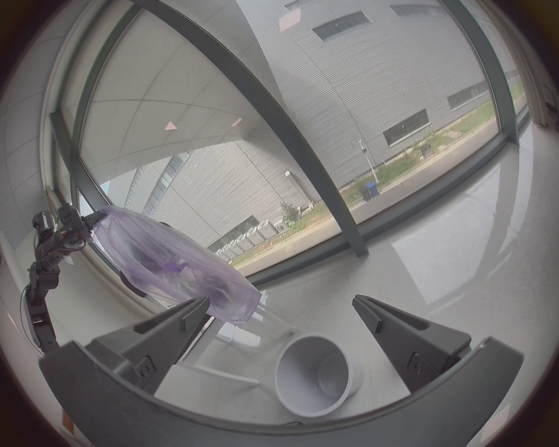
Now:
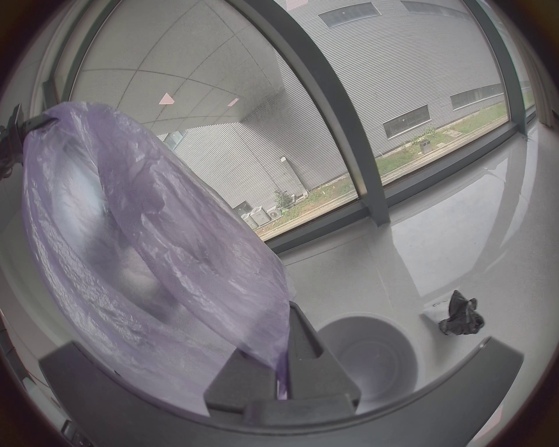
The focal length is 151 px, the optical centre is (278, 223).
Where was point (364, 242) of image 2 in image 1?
[346, 271]
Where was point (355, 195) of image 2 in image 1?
[339, 229]
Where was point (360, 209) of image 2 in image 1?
[343, 242]
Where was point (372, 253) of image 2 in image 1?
[351, 282]
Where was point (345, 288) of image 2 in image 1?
[327, 310]
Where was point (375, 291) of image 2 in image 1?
[350, 314]
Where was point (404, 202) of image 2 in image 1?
[383, 234]
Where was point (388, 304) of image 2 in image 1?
[359, 325]
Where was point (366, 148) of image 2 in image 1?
[339, 202]
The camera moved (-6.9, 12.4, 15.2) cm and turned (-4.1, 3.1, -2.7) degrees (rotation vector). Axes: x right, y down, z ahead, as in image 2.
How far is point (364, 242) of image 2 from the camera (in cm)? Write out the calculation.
In image 1: (346, 271)
Lens distortion: too large to triangulate
Estimated depth ≈ 57.6 cm
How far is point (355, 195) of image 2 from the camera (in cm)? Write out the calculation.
In image 1: (339, 229)
Lens distortion: too large to triangulate
Estimated depth ≈ 67.8 cm
